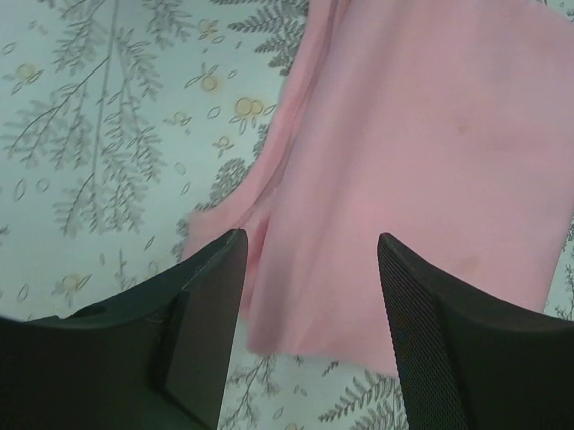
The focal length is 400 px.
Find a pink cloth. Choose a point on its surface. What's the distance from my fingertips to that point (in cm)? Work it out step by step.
Where the fingertips would meet: at (308, 239), depth ≈ 14.9 cm
Pink cloth: at (435, 120), depth ≈ 23.7 cm
Ahead = object depth - fingertip depth = 23.7 - 14.9 = 8.8 cm
Right of the fingertips ≈ 7.5 cm
Down from the fingertips ≈ -6.1 cm
Total distance = √(ahead² + right² + down²) = √(8.8² + 7.5² + (-6.1)²) = 13.1 cm
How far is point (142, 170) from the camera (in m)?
0.225
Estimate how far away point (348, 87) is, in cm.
22.2
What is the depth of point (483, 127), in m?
0.240
